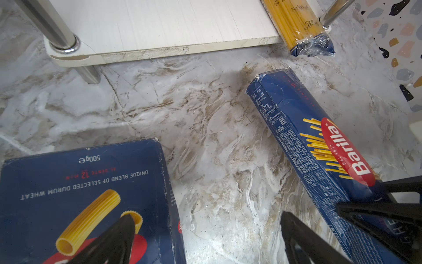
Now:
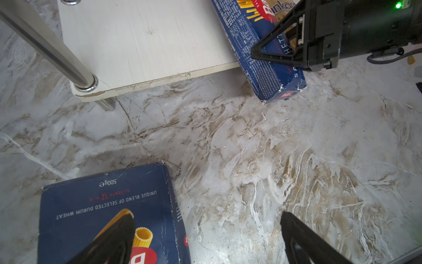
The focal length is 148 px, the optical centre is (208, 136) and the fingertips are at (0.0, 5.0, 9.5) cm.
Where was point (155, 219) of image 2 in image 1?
[146, 201]
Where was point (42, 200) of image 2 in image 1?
[3, 177]
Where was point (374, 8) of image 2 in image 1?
out of view
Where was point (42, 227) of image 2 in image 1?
[2, 209]
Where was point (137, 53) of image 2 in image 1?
[128, 17]
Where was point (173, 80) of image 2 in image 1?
[169, 53]
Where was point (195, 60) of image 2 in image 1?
[195, 33]
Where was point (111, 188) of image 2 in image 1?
[94, 165]
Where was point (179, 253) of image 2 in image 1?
[173, 240]
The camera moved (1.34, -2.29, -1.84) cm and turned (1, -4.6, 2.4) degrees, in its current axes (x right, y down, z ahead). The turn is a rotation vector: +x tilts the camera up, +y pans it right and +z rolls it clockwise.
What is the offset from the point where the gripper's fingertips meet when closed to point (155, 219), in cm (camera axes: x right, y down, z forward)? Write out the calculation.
In image 1: (146, 201)
Lens distortion: small, but non-square pixels can throw off triangulation
Estimated depth ≈ 17.3 cm
Right of the camera ≈ -6.2 cm
Down from the camera ≈ 8.9 cm
From the fingertips = (right, down, depth) − fingertips = (-6.2, 8.9, 17.3) − (0.0, 5.0, 9.5) = (-6.2, 3.9, 7.8) cm
Is that point where the fingertips would close? no
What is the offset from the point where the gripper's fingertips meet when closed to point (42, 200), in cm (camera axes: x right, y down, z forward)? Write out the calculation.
In image 1: (3, 177)
Lens distortion: small, but non-square pixels can throw off triangulation
Estimated depth ≈ 16.2 cm
Right of the camera ≈ -18.2 cm
Down from the camera ≈ 6.5 cm
From the fingertips = (right, down, depth) − fingertips = (-18.2, 6.5, 16.2) − (0.0, 5.0, 9.5) = (-18.2, 1.5, 6.7) cm
Is that point where the fingertips would close? no
